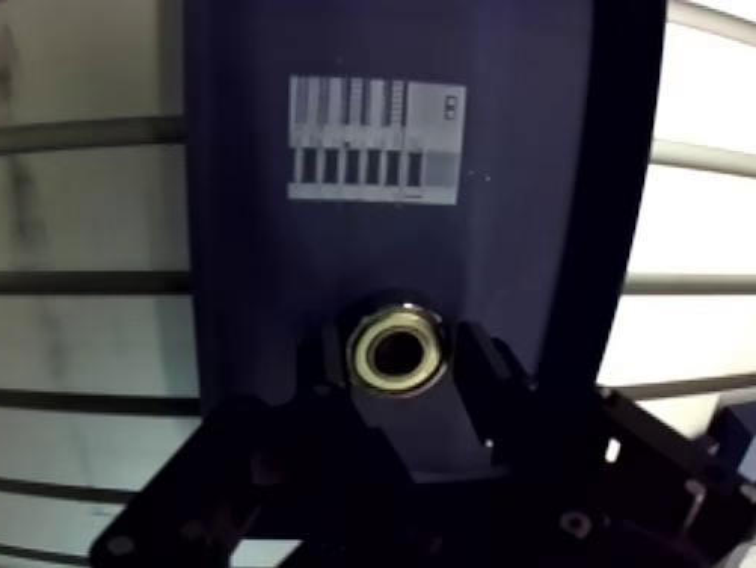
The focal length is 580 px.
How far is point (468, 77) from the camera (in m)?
0.152
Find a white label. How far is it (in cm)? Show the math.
Pixel: (376, 127)
Edges: (291, 136), (461, 143)
Apparent size = sqrt((461 - 291)^2 + (143 - 136)^2) = 170 px
Real size ≈ 4.9 cm
Depth = focal length * real size / apparent size = 580 * 4.9 / 170 = 16.7 cm
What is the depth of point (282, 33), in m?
0.147
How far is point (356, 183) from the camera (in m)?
0.165
